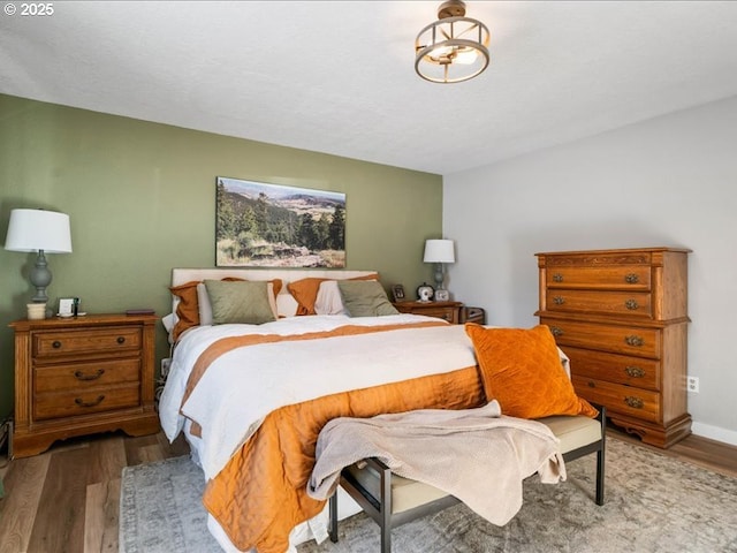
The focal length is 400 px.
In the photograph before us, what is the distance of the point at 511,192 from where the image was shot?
4250mm

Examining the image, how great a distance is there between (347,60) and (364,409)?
1.91 m

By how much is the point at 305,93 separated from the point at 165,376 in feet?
8.02

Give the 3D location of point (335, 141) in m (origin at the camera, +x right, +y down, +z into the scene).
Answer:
(-0.31, -1.27, 3.73)

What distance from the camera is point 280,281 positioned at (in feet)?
12.0

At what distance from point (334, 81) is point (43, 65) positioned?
1.74m

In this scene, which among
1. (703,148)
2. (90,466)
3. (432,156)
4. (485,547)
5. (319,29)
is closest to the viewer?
(485,547)

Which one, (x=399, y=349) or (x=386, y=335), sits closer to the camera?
(x=399, y=349)

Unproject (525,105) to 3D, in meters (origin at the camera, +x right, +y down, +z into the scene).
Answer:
(1.15, -1.25, 2.90)

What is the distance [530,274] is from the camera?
407 cm

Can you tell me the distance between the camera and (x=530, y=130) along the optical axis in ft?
11.2

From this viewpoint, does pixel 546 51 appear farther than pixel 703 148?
No

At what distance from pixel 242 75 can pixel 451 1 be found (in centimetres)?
135

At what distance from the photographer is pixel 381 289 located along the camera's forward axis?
374 cm

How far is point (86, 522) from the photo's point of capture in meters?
1.81

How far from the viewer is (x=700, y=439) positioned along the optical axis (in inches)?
111

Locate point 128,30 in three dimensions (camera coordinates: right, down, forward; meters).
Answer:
(-1.21, -1.24, 2.00)

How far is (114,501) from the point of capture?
1.98 meters

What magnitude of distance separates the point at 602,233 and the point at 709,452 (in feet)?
5.81

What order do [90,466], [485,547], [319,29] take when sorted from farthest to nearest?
1. [90,466]
2. [319,29]
3. [485,547]

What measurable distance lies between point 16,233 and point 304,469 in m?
2.46

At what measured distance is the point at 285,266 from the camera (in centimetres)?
387

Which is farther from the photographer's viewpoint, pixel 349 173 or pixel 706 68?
pixel 349 173
